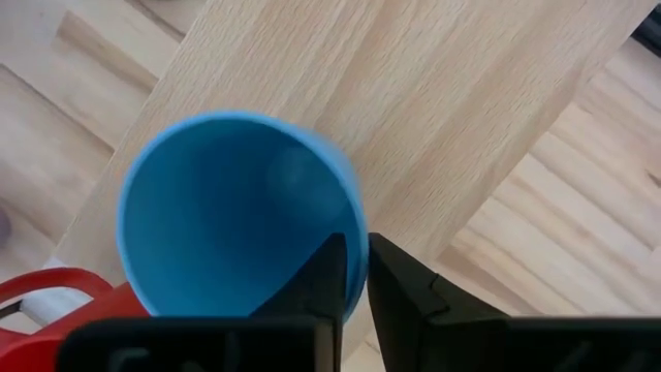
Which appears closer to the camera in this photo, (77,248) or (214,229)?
(214,229)

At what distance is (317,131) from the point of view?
0.644 feet

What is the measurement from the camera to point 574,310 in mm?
335

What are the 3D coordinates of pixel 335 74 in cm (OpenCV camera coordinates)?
(0.4, -6.5, 19.2)

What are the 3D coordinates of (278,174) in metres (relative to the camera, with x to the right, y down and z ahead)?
(-0.026, -0.008, 0.175)

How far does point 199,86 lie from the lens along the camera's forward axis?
20.1cm

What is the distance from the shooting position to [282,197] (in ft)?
0.59

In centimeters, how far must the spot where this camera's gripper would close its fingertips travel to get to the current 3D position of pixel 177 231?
6.5

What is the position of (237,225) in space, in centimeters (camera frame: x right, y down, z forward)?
(-4.1, 1.7, 15.4)

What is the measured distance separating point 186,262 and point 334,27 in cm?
14.7

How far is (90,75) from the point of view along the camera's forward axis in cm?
35.9

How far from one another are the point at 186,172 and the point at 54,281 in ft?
0.43

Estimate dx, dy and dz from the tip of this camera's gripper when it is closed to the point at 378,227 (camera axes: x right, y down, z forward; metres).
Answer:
(0.020, 0.005, 0.090)

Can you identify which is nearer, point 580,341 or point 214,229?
point 580,341

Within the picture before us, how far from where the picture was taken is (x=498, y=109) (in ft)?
0.60

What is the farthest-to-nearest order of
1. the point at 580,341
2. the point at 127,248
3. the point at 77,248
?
the point at 77,248 → the point at 127,248 → the point at 580,341

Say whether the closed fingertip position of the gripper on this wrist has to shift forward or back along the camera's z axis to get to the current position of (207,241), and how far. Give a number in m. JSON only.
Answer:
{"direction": "forward", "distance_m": 0.025}

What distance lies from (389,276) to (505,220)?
299 millimetres

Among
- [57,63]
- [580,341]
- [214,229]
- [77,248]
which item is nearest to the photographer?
[580,341]

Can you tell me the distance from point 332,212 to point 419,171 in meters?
0.06

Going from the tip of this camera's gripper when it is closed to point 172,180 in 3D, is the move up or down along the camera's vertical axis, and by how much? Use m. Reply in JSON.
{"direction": "up", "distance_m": 0.021}

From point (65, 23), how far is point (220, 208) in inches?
14.29

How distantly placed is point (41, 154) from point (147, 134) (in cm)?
27.2

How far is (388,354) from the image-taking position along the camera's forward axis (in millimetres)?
83

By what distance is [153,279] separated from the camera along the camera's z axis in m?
0.10

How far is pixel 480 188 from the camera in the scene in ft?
0.62

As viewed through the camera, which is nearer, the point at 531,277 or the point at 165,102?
the point at 165,102
